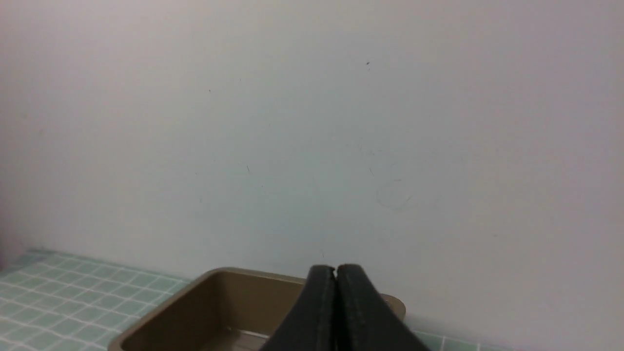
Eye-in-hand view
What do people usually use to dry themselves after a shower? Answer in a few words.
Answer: A towel
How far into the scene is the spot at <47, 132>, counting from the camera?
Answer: 87.3 centimetres, roughly.
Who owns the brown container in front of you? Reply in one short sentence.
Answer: I can't tell from the photo who owns it.
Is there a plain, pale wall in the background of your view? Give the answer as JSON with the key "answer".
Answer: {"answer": "yes"}
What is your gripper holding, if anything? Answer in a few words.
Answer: Nothing that can be seen
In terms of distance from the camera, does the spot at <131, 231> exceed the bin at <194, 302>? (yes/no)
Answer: yes
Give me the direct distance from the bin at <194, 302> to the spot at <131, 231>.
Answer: 30.3 centimetres
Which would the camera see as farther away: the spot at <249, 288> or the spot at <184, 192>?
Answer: That's the spot at <184, 192>.
